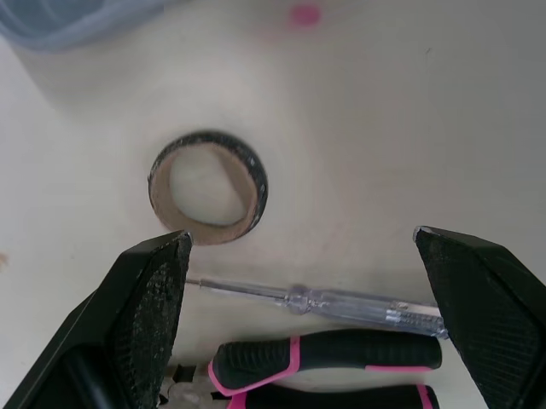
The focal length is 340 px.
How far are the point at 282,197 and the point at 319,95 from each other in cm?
3.8

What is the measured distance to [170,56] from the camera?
10.5 centimetres

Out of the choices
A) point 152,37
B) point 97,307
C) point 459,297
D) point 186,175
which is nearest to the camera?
point 97,307

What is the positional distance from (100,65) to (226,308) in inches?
4.14

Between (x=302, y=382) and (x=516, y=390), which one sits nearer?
(x=516, y=390)

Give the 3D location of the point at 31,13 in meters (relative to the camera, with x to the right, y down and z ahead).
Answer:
(-0.071, -0.056, 0.096)

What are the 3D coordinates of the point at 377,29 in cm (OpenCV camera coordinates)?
(3.0, -5.2, 9.7)

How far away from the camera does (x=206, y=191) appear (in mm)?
126

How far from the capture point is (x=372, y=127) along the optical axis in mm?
110

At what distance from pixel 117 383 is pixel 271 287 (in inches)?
3.46

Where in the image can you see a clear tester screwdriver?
(341, 300)

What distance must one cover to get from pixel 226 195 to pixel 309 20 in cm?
6.4

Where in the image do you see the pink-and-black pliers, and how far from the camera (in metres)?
(333, 350), 0.127 metres

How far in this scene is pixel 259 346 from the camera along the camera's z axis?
13.5cm

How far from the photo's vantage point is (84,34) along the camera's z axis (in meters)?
0.102

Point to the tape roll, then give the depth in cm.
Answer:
(209, 188), 12.6 cm

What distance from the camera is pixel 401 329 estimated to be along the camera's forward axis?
130 mm

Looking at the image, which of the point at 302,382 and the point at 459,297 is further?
the point at 302,382

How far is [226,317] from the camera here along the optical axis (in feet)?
0.487

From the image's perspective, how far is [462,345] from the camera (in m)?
0.080
